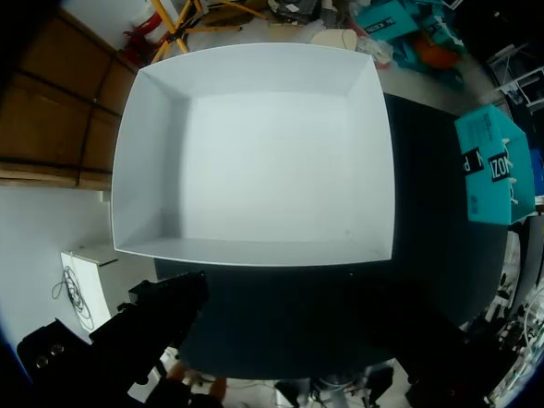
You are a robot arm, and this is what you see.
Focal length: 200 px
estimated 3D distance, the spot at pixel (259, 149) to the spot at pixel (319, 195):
5 inches
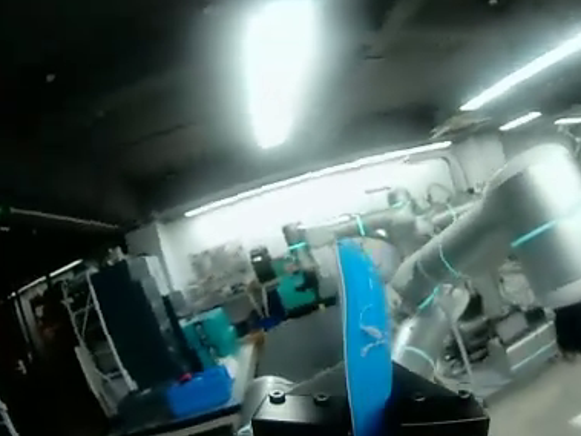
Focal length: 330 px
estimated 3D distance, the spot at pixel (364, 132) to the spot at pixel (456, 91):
73 inches
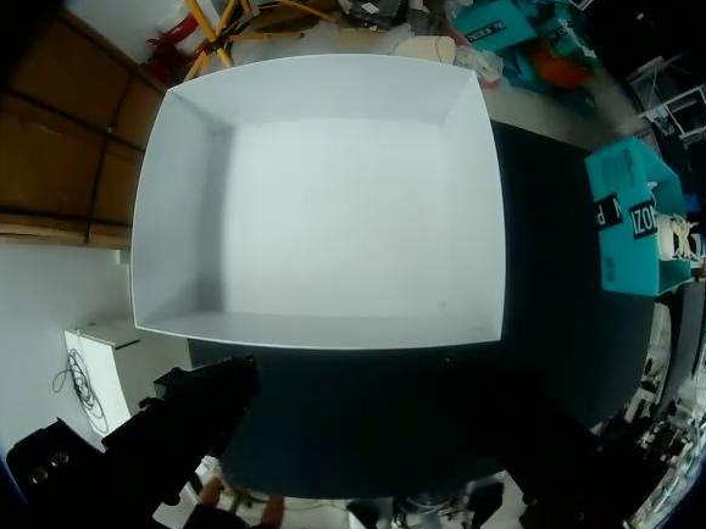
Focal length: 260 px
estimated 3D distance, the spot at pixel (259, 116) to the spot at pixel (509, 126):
17 inches
